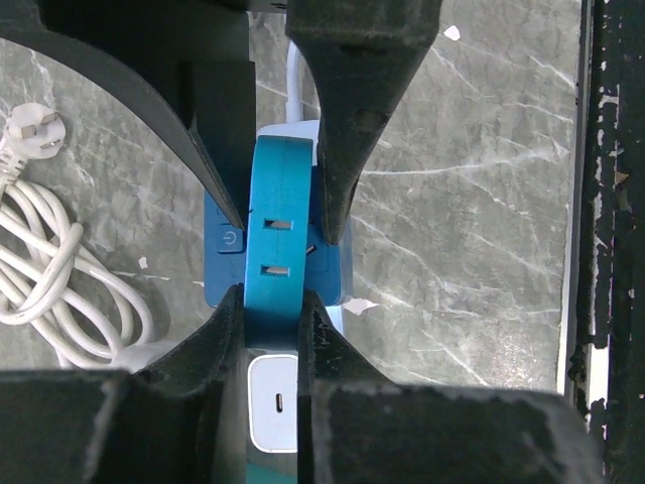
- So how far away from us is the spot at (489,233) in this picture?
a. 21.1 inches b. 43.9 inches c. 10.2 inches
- c
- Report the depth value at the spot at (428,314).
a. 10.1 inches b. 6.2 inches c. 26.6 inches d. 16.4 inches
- a
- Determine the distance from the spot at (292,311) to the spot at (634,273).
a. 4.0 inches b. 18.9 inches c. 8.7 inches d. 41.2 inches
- c
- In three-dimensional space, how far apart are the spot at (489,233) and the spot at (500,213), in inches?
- 0.5 inches
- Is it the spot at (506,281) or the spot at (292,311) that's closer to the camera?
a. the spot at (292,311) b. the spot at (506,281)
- a
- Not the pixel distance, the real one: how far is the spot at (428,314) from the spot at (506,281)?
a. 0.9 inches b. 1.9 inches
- b
